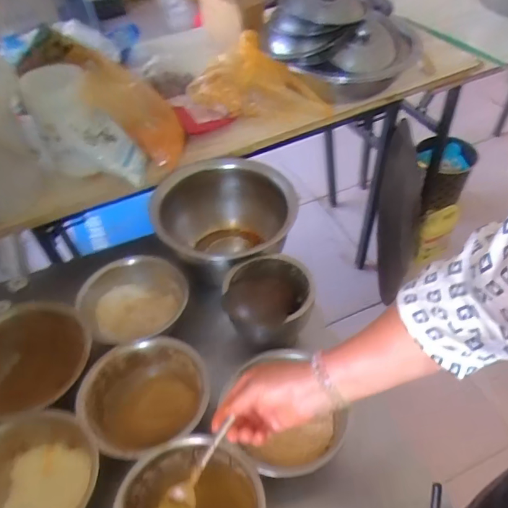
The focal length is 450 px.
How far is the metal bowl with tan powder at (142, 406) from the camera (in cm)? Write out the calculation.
Opposite edges: (75, 398), (209, 398)
Real span ≈ 20.9 cm
Apparent span = 209 - 75 = 134 px
Distance from the camera = focal length · real span / apparent span = 450 · 20.9 / 134 = 70.2 cm
